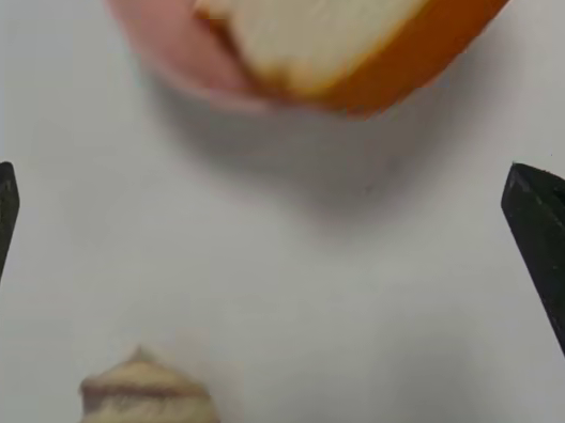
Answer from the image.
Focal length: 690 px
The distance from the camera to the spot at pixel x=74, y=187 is 336 mm.
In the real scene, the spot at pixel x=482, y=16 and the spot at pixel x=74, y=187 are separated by 222 mm, point to point.
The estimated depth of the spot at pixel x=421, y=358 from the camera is 272 mm.
